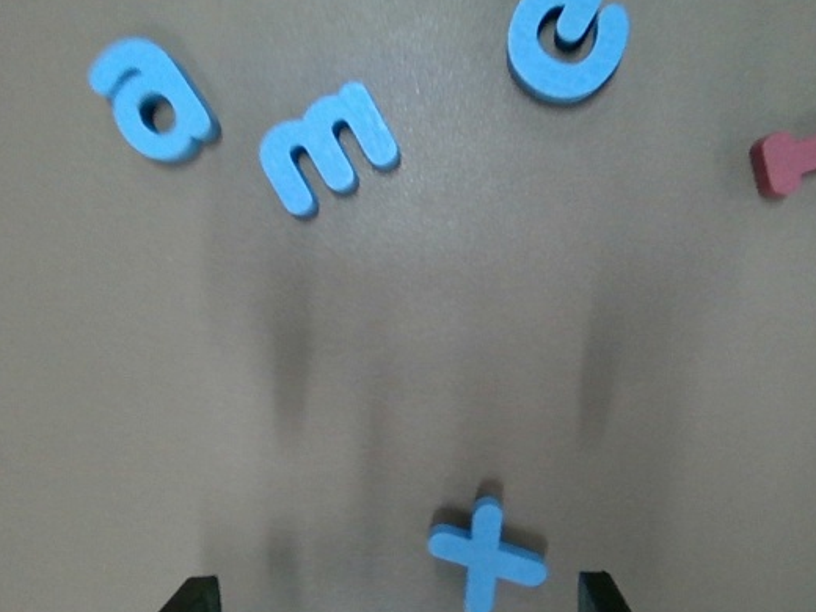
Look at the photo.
To tow the cross over to the looped blue letter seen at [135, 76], which way should the robot drag it, right or left?
a: right
b: left
b
Switching this landscape shot to portrait by rotating it 90 degrees to the right, is the cross above or below the looped blue letter?
a: above
b: below
b
Starting a slow upward pan at the bottom of the picture, which would a viewer see before the other: the looped blue letter or the cross?
a: the looped blue letter
b: the cross
b
